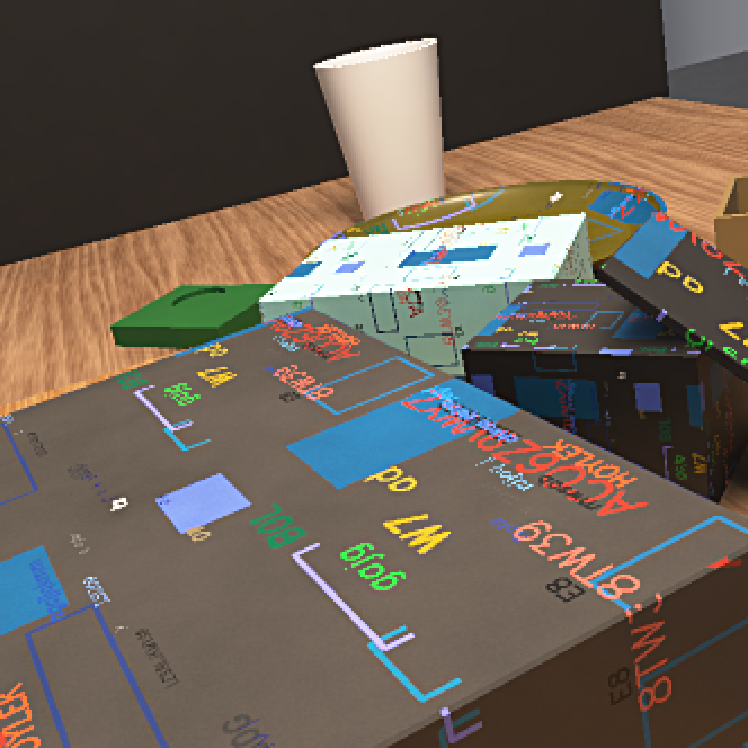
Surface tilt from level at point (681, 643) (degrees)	90 degrees
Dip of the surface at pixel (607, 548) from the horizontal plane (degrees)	0 degrees
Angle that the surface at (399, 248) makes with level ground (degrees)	0 degrees
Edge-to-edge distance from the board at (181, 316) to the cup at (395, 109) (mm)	157 mm
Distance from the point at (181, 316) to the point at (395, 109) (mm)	224 mm
